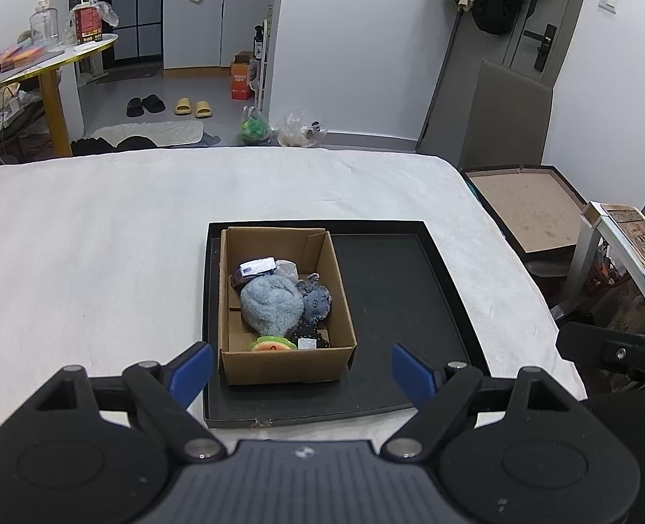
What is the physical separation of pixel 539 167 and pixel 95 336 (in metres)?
1.269

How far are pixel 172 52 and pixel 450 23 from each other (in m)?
2.079

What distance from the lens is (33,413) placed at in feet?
0.177

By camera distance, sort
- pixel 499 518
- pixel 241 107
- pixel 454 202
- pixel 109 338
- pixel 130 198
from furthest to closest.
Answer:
pixel 241 107 > pixel 454 202 > pixel 130 198 > pixel 109 338 > pixel 499 518

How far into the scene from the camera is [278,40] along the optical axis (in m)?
1.376

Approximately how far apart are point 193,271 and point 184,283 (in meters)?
0.027

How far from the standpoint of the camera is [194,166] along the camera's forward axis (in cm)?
74.8

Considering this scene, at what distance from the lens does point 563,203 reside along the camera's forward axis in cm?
88.3

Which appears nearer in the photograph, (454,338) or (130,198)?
(454,338)

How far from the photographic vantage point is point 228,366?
0.363 meters

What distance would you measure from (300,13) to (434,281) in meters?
1.398

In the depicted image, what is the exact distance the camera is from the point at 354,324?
0.517 m

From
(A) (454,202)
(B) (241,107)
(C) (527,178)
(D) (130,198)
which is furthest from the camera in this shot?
(B) (241,107)

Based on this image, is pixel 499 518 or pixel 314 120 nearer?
pixel 499 518

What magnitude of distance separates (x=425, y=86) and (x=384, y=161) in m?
1.146

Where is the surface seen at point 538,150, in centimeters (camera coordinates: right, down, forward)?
(79.0, -40.2, 103.4)

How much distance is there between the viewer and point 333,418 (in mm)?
394

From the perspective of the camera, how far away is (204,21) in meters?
2.078

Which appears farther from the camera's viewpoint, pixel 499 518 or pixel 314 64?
pixel 314 64

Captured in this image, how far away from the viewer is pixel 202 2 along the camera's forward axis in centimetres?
195.9

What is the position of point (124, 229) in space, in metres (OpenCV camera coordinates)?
(-0.373, -0.062, 0.577)

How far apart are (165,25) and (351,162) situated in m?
2.350

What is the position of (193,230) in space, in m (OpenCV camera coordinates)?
(-0.238, -0.059, 0.606)
